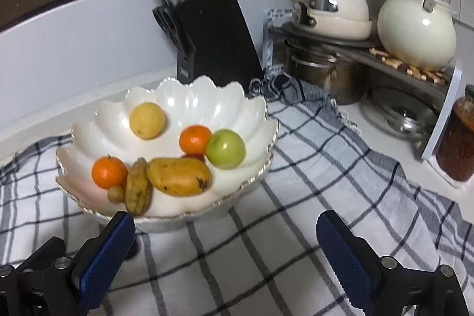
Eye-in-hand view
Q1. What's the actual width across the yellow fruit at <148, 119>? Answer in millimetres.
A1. 57 millimetres

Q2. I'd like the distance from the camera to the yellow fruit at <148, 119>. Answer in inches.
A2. 13.3 inches

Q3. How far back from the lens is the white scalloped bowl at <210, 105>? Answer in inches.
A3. 14.9 inches

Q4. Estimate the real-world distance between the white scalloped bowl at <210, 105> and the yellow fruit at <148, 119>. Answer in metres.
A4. 0.102 metres

